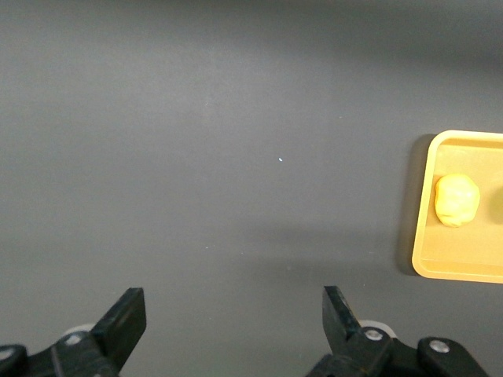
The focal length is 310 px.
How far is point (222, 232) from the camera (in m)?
0.57
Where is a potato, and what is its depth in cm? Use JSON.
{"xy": [456, 199], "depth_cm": 50.0}
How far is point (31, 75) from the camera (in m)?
0.54
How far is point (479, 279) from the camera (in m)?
0.54
